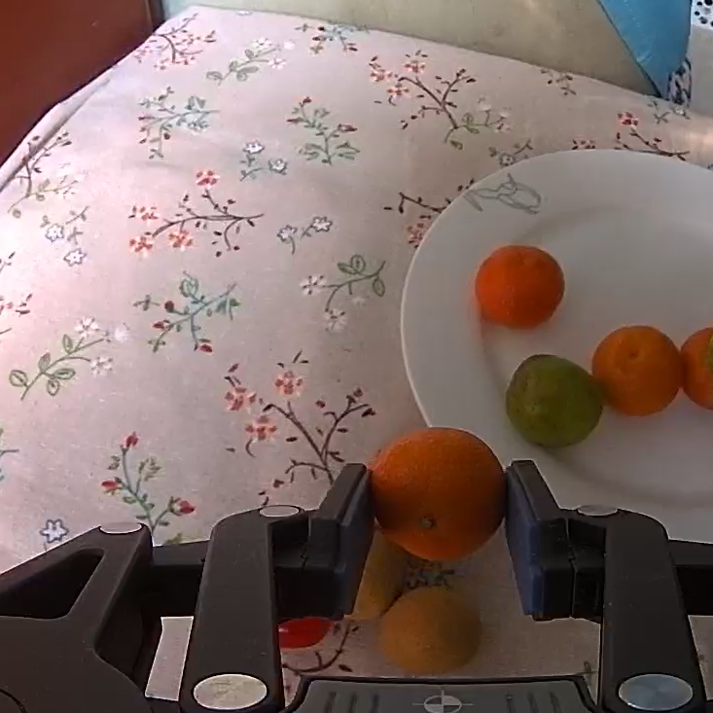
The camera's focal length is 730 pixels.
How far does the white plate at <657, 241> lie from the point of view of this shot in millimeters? 310 millimetres.
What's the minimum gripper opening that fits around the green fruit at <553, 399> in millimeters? 32 millimetres.
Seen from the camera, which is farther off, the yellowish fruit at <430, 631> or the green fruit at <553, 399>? The green fruit.
